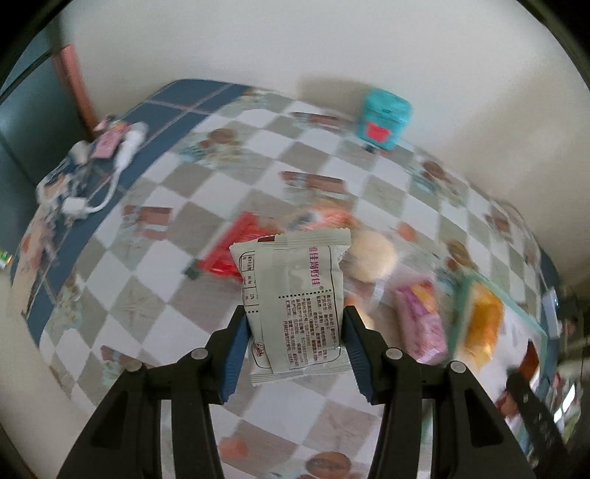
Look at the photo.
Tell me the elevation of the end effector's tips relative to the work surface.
104 millimetres
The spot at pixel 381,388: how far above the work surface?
165 millimetres
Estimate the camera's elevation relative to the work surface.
236 millimetres
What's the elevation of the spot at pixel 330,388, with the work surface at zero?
0 millimetres
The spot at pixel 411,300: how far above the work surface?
33 millimetres
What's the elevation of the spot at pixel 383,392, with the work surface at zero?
166 millimetres
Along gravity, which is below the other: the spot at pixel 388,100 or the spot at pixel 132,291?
the spot at pixel 132,291
